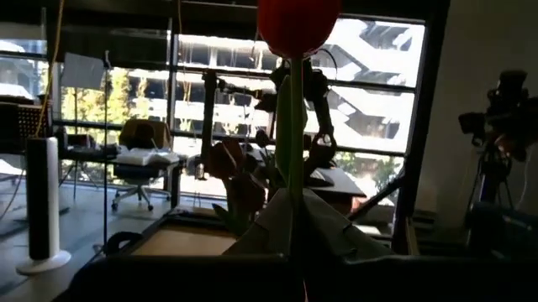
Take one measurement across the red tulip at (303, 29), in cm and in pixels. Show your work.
True size ≈ 2.6 cm
Opposite edges: (258, 29), (332, 29)
Apparent size = 332 - 258 = 74 px
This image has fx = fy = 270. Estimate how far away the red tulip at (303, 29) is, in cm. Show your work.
Distance from the camera = focal length · true size / apparent size = 270 · 2.6 / 74 = 9.5 cm
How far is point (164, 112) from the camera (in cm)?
353.4
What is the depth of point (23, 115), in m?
2.004
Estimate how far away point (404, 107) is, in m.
3.506
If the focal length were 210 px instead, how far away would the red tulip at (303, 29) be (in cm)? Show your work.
Distance from the camera = focal length · true size / apparent size = 210 · 2.6 / 74 = 7.4 cm
